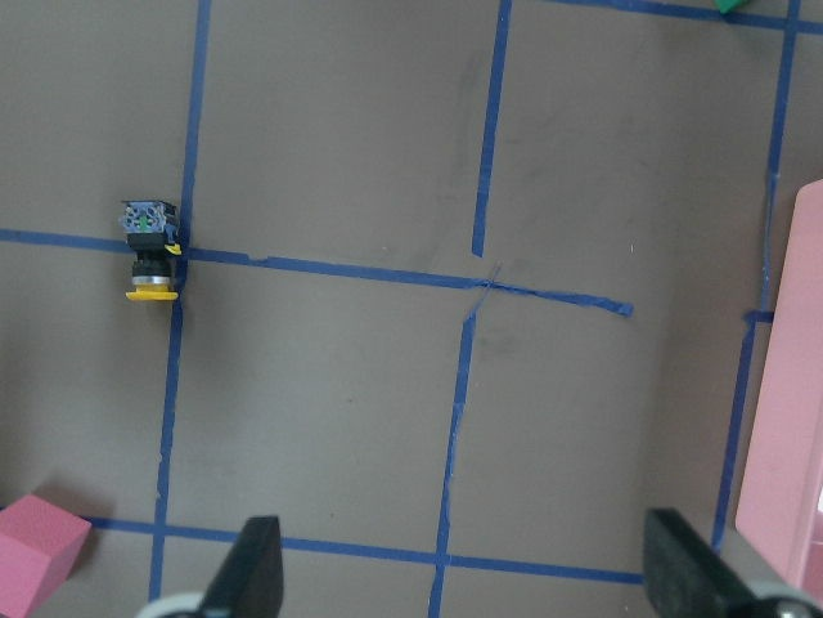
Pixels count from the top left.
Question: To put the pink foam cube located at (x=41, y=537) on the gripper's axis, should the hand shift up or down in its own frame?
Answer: To aim directly at the pink foam cube located at (x=41, y=537), the end effector must shift, in its own frame, down.

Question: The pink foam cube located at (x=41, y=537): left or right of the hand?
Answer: Looks like left.

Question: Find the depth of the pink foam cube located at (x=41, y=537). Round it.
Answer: The camera is 47cm from the pink foam cube located at (x=41, y=537).

